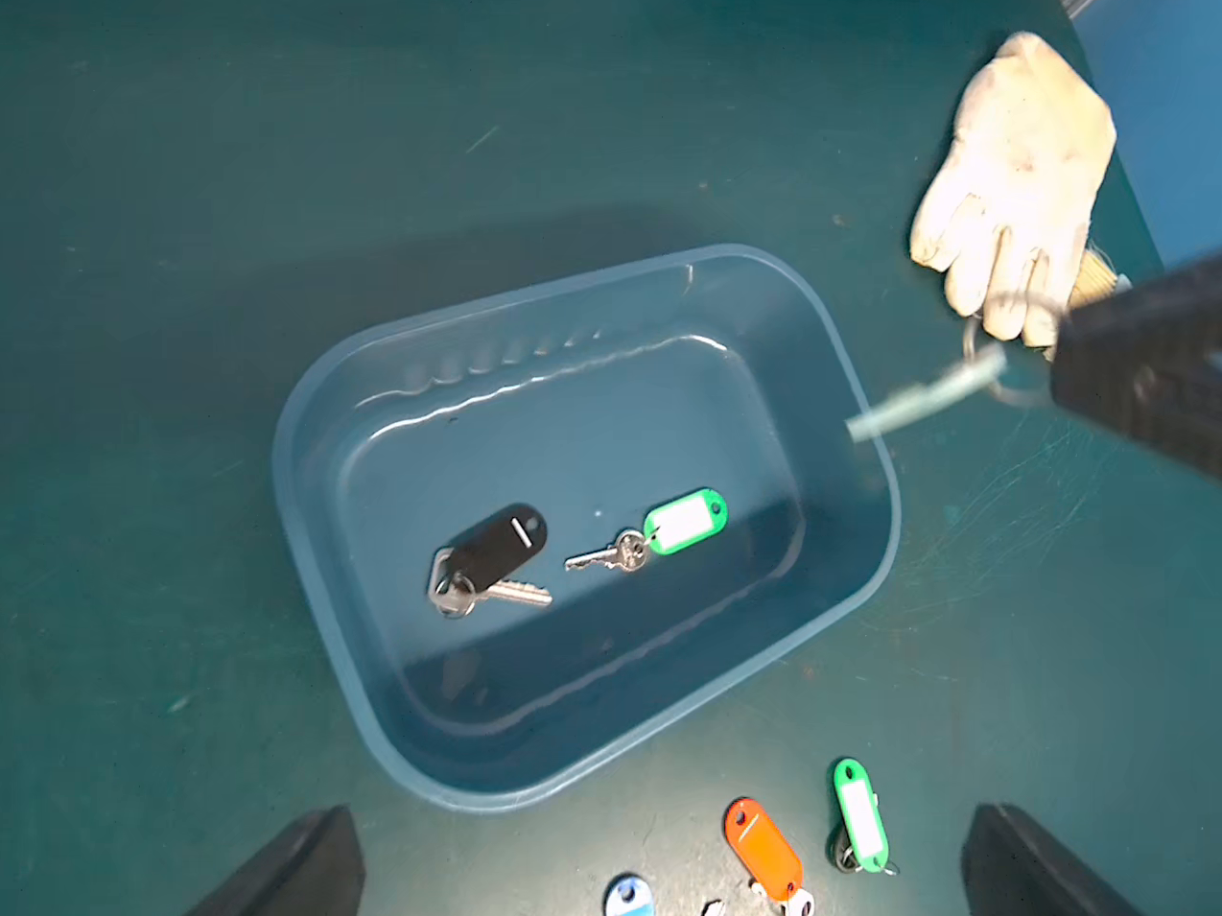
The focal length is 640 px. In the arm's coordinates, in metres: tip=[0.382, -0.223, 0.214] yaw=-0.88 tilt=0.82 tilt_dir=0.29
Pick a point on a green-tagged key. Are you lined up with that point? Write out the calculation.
Green-tagged key: pixel (689, 519)
Going straight down, the gripper lands at: (483, 688)
Gap right in the image ≈ 0.093 m
Gap up in the image ≈ 0.071 m
Image right, in the arm's axes = (cos(yaw), sin(yaw)) = (cos(-0.88), sin(-0.88)) = (0.637, -0.771)
Image up, in the arm's axes = (-sin(yaw), cos(yaw)) = (0.771, 0.637)
Move = gap right * image right + gap up * image up = 0.093 * (0.637, -0.771) + 0.071 * (0.771, 0.637) = (0.114, -0.026) m
New position = tip + move = (0.382, -0.223) + (0.114, -0.026) = (0.496, -0.249) m
Length of the move = sqrt(0.114^2 + (-0.026)^2) = 0.117 m
Lined up (within 0.02 m)? 0.117 >= 0.02, so no
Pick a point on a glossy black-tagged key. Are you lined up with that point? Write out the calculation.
Glossy black-tagged key: pixel (497, 547)
Going straight down, the gripper lands at: (483, 688)
Gap right in the image ≈ 0.001 m
Gap up in the image ≈ 0.054 m
Image right, in the arm's axes = (cos(yaw), sin(yaw)) = (cos(-0.88), sin(-0.88)) = (0.637, -0.771)
Image up, in the arm's axes = (-sin(yaw), cos(yaw)) = (0.771, 0.637)
Move = gap right * image right + gap up * image up = 0.001 * (0.637, -0.771) + 0.054 * (0.771, 0.637) = (0.042, 0.034) m
New position = tip + move = (0.382, -0.223) + (0.042, 0.034) = (0.424, -0.189) m
Length of the move = sqrt(0.042^2 + 0.034^2) = 0.054 m
Lined up (within 0.02 m)? 0.054 >= 0.02, so no
